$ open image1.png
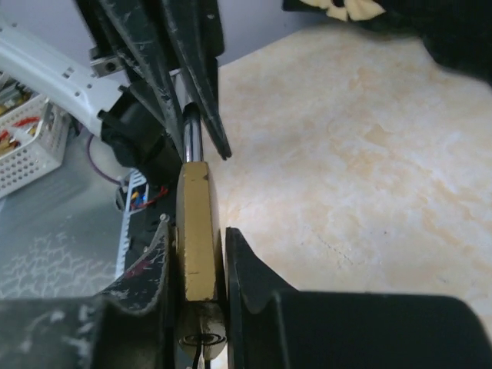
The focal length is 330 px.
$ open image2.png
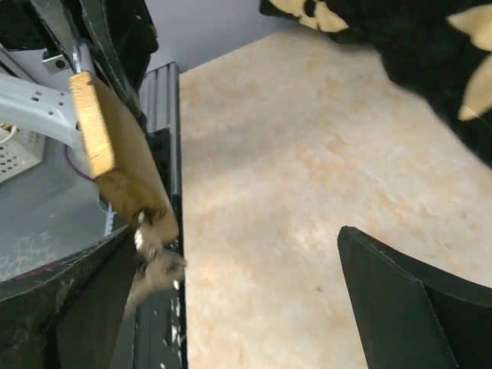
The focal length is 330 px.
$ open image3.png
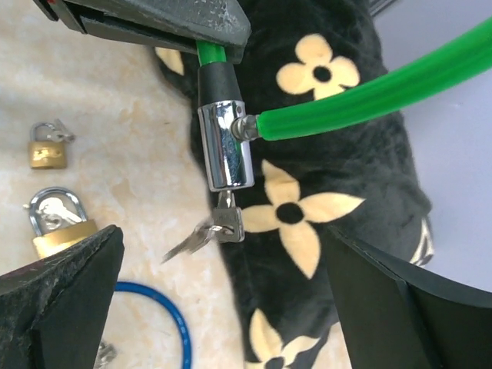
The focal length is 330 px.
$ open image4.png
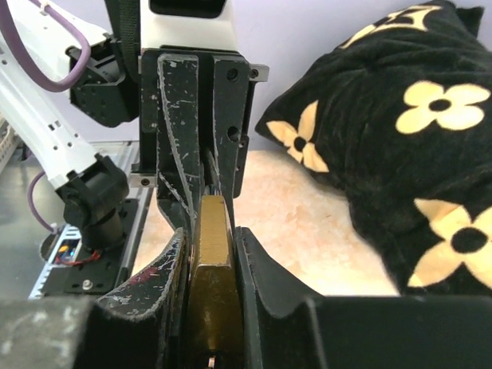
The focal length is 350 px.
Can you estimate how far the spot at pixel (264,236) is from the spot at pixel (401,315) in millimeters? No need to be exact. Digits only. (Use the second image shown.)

337

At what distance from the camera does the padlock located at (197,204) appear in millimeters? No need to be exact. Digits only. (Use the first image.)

107

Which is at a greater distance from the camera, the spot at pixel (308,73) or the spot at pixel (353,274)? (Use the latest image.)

spot at pixel (308,73)

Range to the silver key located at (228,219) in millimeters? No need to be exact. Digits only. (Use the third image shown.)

151

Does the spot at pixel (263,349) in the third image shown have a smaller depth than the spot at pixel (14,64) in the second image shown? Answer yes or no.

Yes.

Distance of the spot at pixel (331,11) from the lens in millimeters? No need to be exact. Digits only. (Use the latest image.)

649

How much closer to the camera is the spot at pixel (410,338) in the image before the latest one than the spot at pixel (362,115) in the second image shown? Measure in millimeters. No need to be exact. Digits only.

393

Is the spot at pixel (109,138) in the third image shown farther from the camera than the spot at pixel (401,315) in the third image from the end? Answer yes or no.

Yes.

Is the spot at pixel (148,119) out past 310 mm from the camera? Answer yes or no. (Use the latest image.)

No.

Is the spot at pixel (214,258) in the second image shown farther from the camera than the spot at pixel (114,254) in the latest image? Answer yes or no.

No.

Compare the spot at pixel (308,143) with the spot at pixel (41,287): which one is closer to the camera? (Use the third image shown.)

spot at pixel (41,287)

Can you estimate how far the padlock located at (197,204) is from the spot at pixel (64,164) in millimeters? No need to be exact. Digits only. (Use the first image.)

684

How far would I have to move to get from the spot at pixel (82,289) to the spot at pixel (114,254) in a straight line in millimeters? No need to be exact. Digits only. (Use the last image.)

70

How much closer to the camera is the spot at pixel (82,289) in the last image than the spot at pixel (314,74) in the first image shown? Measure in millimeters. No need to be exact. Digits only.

79

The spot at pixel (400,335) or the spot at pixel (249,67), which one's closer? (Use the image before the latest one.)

spot at pixel (400,335)

